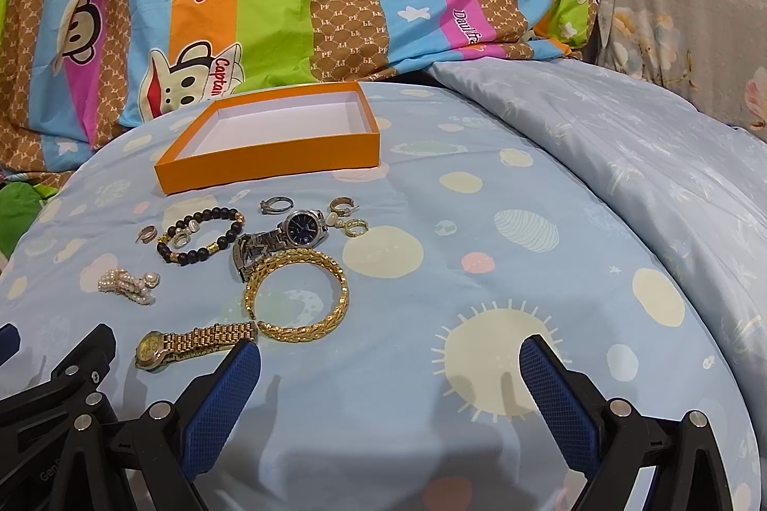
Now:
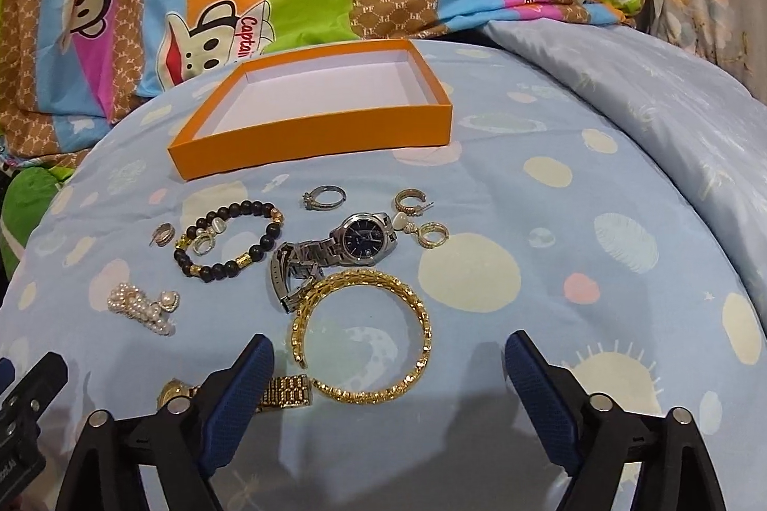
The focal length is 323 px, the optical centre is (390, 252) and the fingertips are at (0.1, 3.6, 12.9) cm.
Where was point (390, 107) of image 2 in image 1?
[332, 136]
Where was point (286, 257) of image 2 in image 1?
[244, 244]
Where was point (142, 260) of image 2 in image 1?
[128, 253]
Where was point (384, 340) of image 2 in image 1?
[314, 298]
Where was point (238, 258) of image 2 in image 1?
[208, 246]
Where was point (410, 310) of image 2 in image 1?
[334, 279]
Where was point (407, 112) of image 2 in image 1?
[345, 139]
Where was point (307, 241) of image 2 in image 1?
[261, 232]
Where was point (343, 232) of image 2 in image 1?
[287, 224]
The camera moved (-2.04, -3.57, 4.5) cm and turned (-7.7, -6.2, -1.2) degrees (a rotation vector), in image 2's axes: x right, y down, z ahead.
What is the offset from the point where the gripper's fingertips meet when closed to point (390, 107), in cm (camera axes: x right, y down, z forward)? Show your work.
In image 1: (332, 136)
Lens distortion: too large to triangulate
Depth ≈ 19.1 cm
Right of the camera ≈ 0.0 cm
Down from the camera ≈ -9.3 cm
Offset = (right, down, depth) − fingertips = (0.0, -9.3, 19.1) − (0.1, 3.6, 12.9) = (-0.1, -12.9, 6.2) cm
Between the fingers? no
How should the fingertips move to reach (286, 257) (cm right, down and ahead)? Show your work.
In image 1: (244, 244)
Lens distortion: small
With the camera's turn undone = (244, 244) rotated by (7.7, 6.2, 1.2) degrees = (283, 199)
Parallax in y = 199 − 257 = -58 px
Pixels from centre = 199 − 252 = -53 px
Depth = (focal length × move down − pixels from centre × move ahead) / parallax = (323 × (-3.57) − (-53) × 4.5) / (-58) = (-1153.11 − (-238.5)) / (-58) = -914.61 / (-58) = 15.8 cm
Right of the camera ≈ -5.3 cm
Down from the camera ≈ 0.2 cm
Offset = (right, down, depth) − fingertips = (-5.3, 0.2, 15.8) − (0.1, 3.6, 12.9) = (-5.4, -3.4, 2.9) cm
Between the fingers? no
